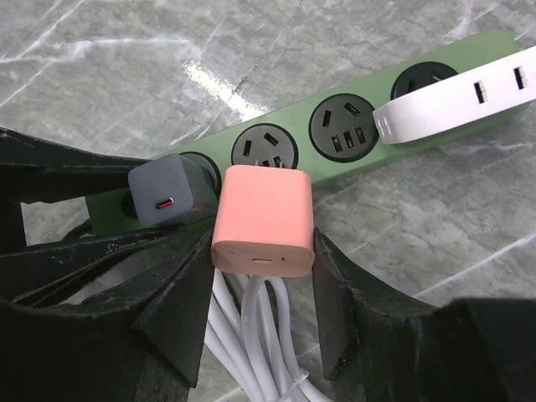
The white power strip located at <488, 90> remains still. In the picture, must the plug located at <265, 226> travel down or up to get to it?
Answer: Up
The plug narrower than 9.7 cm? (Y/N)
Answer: Y
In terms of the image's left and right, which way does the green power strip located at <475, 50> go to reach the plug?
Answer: Left
